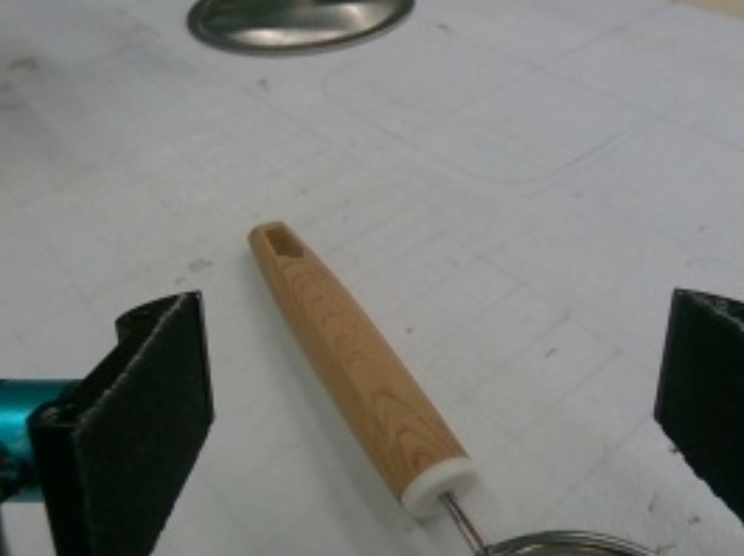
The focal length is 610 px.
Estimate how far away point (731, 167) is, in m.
0.250
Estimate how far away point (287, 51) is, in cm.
35.5
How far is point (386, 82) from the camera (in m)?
0.320
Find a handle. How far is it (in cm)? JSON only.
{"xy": [352, 358], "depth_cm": 16.5}
